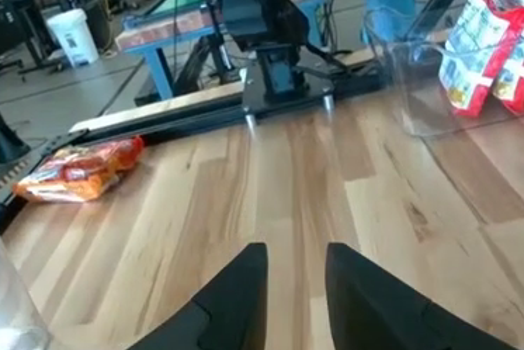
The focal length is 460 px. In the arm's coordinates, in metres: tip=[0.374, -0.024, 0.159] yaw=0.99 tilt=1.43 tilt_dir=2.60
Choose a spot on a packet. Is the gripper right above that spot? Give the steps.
Packet: at (492, 20)
Spot straight below the gripper: below the picture
Offset right in the picture ≈ 0.202 m
Offset up in the picture ≈ 0.363 m
Picture right, in the arm's axes = (cos(yaw), sin(yaw)) = (cos(0.99), sin(0.99)) = (0.549, 0.836)
Picture up, in the arm's axes = (-sin(yaw), cos(yaw)) = (-0.836, 0.549)
Move = offset right × picture right + offset up × picture up = 0.202 × (0.549, 0.836) + 0.363 × (-0.836, 0.549) = (-0.193, 0.368) m
New position = tip + move = (0.374, -0.024) + (-0.193, 0.368) = (0.181, 0.344) m
Distance to move = √((-0.193)² + 0.368²) = 0.416 m
Lined up (within 0.02 m)? 0.416 ≥ 0.02, so no
